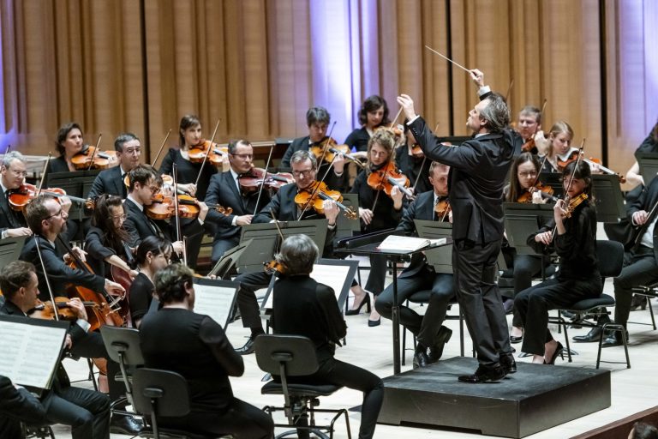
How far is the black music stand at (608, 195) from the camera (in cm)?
1439.1
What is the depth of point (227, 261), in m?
11.859
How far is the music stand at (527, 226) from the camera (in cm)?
1335.2
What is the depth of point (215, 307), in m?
9.945
